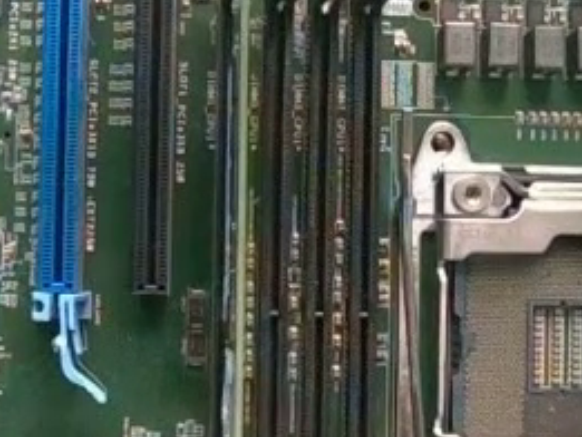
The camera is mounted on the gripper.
Work out how far the spot at pixel 139,166 is from the socket seen at 560,328. [cm] Roughly is fine. Don't use digits.
=> Ten centimetres.
Between the spot at pixel 125,348 and the spot at pixel 117,65, how far is it, in cm? Roughly is fine. Don't use digits.
=> Seven centimetres.
Find the real distance, not the image one, between the spot at pixel 273,435 and the spot at pixel 435,282. [cm] Roughly is fine. Don't use digits.
=> Five centimetres.
